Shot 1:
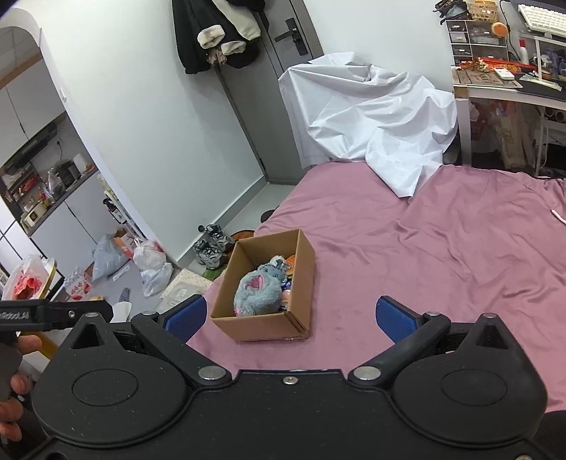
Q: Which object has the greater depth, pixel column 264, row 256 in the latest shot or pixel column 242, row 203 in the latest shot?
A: pixel column 242, row 203 in the latest shot
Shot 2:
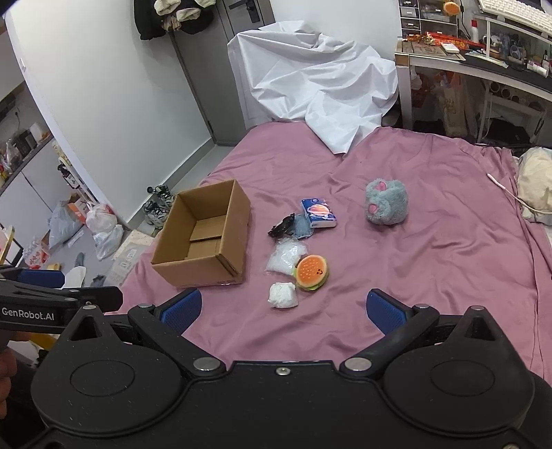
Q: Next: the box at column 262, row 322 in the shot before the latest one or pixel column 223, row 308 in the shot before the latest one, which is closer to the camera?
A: box at column 262, row 322 in the shot before the latest one
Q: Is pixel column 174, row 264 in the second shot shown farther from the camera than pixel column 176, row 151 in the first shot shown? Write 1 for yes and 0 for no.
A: 0
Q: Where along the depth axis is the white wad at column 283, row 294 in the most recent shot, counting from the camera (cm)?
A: 38
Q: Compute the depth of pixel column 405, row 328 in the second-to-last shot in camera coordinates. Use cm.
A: 10
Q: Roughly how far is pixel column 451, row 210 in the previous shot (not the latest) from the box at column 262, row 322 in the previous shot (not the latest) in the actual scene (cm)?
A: 44
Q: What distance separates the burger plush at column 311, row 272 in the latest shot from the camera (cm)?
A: 39
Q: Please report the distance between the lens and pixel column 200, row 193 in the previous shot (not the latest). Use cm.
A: 153
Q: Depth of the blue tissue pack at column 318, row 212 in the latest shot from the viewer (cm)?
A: 47
